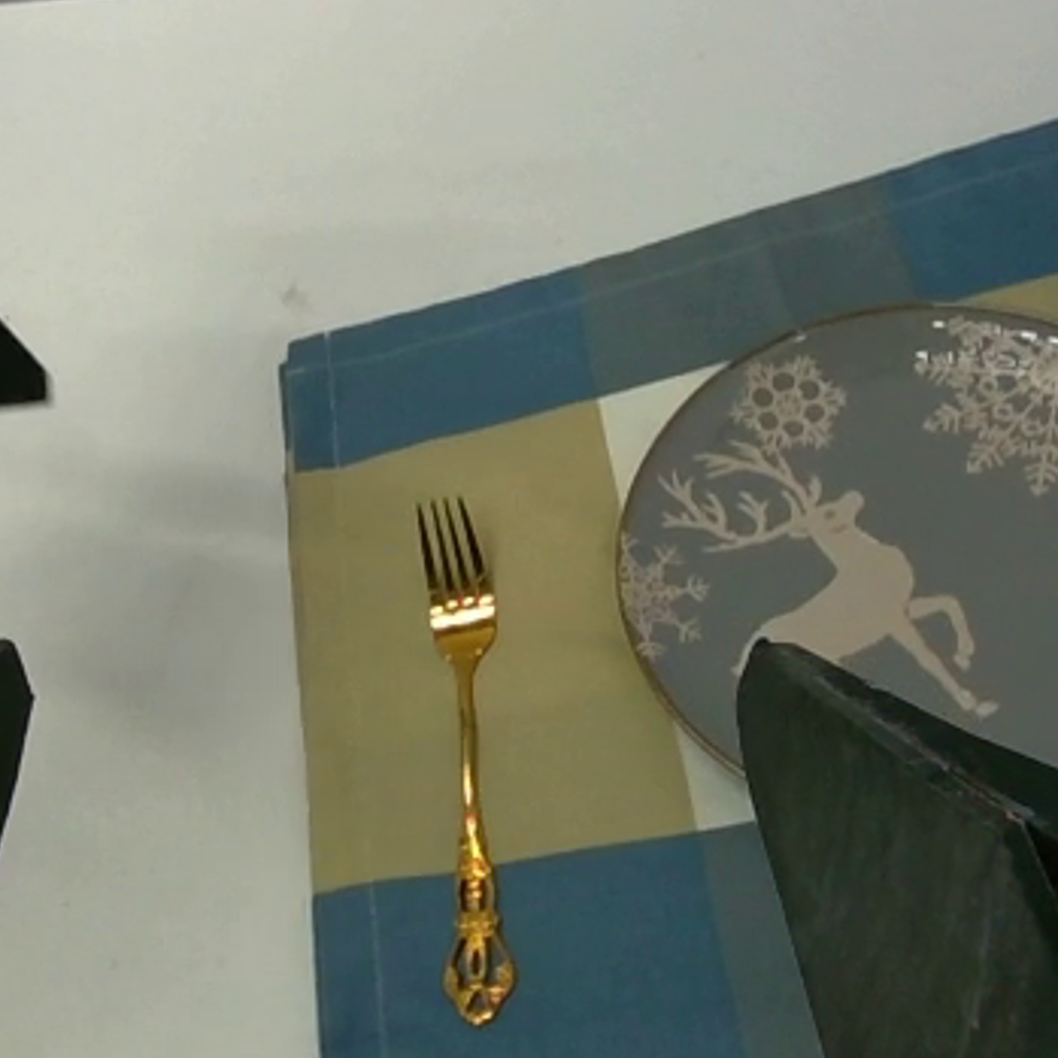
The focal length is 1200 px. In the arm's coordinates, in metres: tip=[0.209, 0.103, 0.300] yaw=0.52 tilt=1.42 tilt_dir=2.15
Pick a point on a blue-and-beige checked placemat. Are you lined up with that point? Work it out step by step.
Blue-and-beige checked placemat: pixel (650, 1029)
Where the gripper would land if lowered straight down: (707, 1007)
Offset right in the picture: about -0.020 m
Offset up in the picture: about -0.005 m
Picture right, in the arm's axes = (cos(yaw), sin(yaw)) = (cos(0.52), sin(0.52)) = (0.868, 0.497)
Picture up, in the arm's axes = (-sin(yaw), cos(yaw)) = (-0.497, 0.868)
Move = offset right * picture right + offset up * picture up = -0.020 * (0.868, 0.497) + (-0.005) * (-0.497, 0.868) = (-0.015, -0.014) m
Goal = tip + move = (0.209, 0.103) + (-0.015, -0.014) = (0.194, 0.089) m
Length of the move = sqrt((-0.015)^2 + (-0.014)^2) = 0.021 m
Lined up (within 0.02 m)? 0.021 >= 0.02, so no
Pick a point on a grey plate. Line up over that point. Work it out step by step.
Grey plate: pixel (953, 498)
Where the gripper would land if lowered straight down: (707, 1007)
Offset right in the picture: about 0.113 m
Offset up in the picture: about 0.168 m
Picture right, in the arm's axes = (cos(yaw), sin(yaw)) = (cos(0.52), sin(0.52)) = (0.868, 0.497)
Picture up, in the arm's axes = (-sin(yaw), cos(yaw)) = (-0.497, 0.868)
Move = offset right * picture right + offset up * picture up = 0.113 * (0.868, 0.497) + 0.168 * (-0.497, 0.868) = (0.015, 0.202) m
Goal = tip + move = (0.209, 0.103) + (0.015, 0.202) = (0.224, 0.305) m
Length of the move = sqrt(0.015^2 + 0.202^2) = 0.203 m
Lined up before the move (within 0.02 m)? 0.203 >= 0.02, so no
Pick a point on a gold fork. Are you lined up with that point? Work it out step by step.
Gold fork: pixel (462, 619)
Where the gripper would land if lowered straight down: (707, 1007)
Offset right in the picture: about -0.078 m
Offset up in the picture: about 0.152 m
Picture right, in the arm's axes = (cos(yaw), sin(yaw)) = (cos(0.52), sin(0.52)) = (0.868, 0.497)
Picture up, in the arm's axes = (-sin(yaw), cos(yaw)) = (-0.497, 0.868)
Move = offset right * picture right + offset up * picture up = -0.078 * (0.868, 0.497) + 0.152 * (-0.497, 0.868) = (-0.143, 0.093) m
Goal = tip + move = (0.209, 0.103) + (-0.143, 0.093) = (0.066, 0.196) m
Length of the move = sqrt((-0.143)^2 + 0.093^2) = 0.171 m
Lined up (within 0.02 m)? 0.171 >= 0.02, so no
